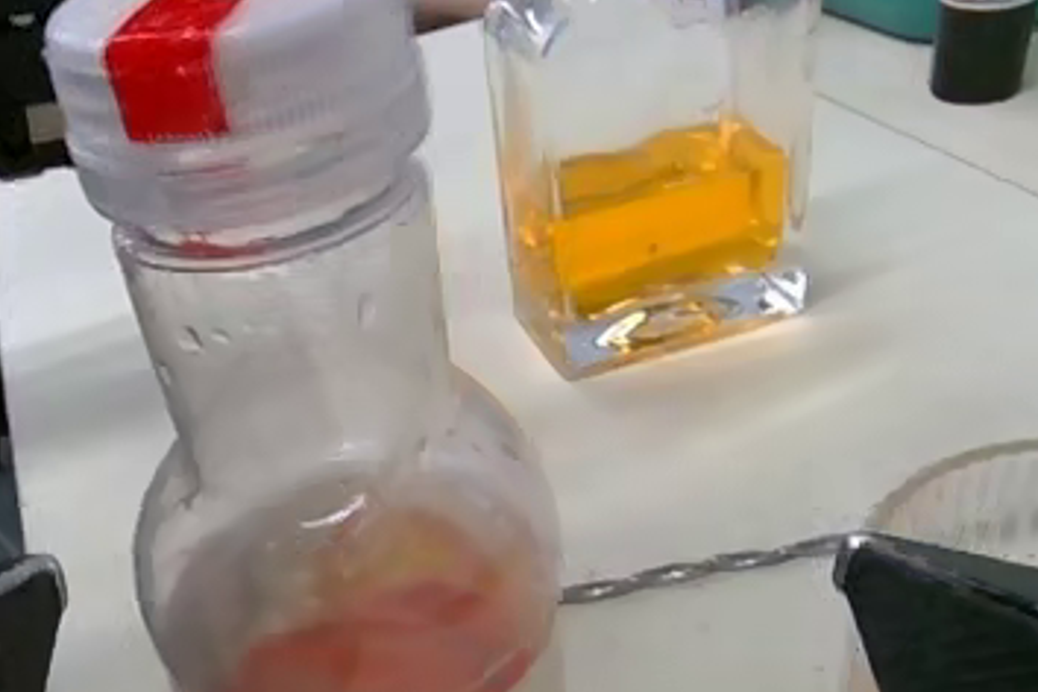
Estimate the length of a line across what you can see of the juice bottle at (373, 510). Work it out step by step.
Real span ≈ 5.8 cm
Edge pixels: (137, 579), (534, 465)
Apparent span = √((534 − 137)² + (579 − 465)²) = 413 px
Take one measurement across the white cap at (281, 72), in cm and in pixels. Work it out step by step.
Real span ≈ 3.6 cm
Edge pixels: (69, 120), (413, 44)
Apparent span = √((413 − 69)² + (120 − 44)²) = 352 px
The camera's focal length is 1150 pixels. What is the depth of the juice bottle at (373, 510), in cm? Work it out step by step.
Distance from the camera = focal length × real span ÷ apparent span = 1150 × 5.8 ÷ 413 = 16.2 cm
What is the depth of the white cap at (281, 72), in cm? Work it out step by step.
Distance from the camera = focal length × real span ÷ apparent span = 1150 × 3.6 ÷ 352 = 11.8 cm
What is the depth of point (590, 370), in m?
0.392
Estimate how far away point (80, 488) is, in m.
0.390
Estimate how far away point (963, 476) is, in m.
0.192
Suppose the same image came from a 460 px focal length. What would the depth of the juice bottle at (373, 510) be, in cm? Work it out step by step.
Distance from the camera = focal length × real span ÷ apparent span = 460 × 5.8 ÷ 413 = 6.5 cm
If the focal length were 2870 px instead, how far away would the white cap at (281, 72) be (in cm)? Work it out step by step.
Distance from the camera = focal length × real span ÷ apparent span = 2870 × 3.6 ÷ 352 = 29.4 cm
